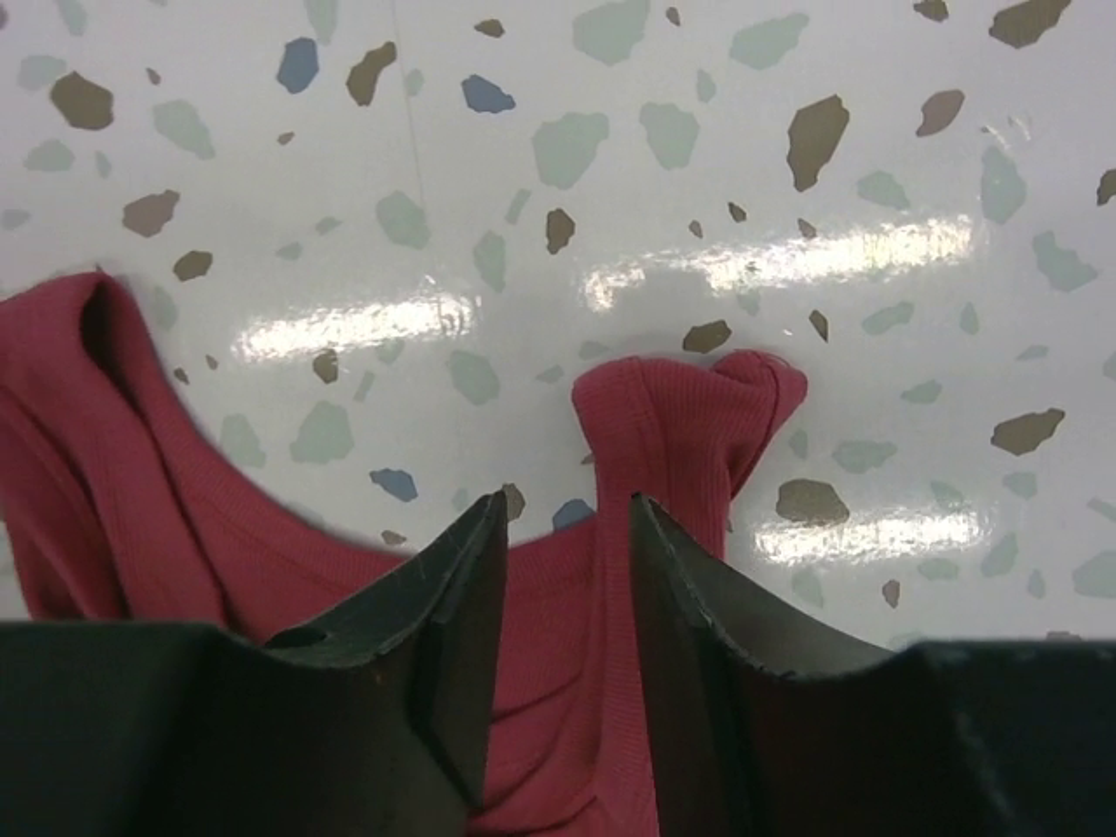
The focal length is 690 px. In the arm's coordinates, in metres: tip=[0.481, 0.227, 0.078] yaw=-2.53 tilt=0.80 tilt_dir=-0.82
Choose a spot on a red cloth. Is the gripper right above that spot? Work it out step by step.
Red cloth: pixel (133, 523)
Spot straight below the gripper: (593, 474)
Gap right in the picture ≈ -0.153 m
Gap up in the picture ≈ -0.020 m
Picture right, in the arm's axes = (cos(yaw), sin(yaw)) = (cos(-2.53), sin(-2.53)) = (-0.819, -0.574)
Picture up, in the arm's axes = (-sin(yaw), cos(yaw)) = (0.574, -0.819)
Move = gap right × picture right + gap up × picture up = -0.153 × (-0.819, -0.574) + (-0.020) × (0.574, -0.819) = (0.114, 0.104) m
Target = tip + move = (0.481, 0.227) + (0.114, 0.104) = (0.595, 0.331) m
Length of the move = √(0.114² + 0.104²) = 0.154 m
Lined up (within 0.02 m)? 0.154 ≥ 0.02, so no
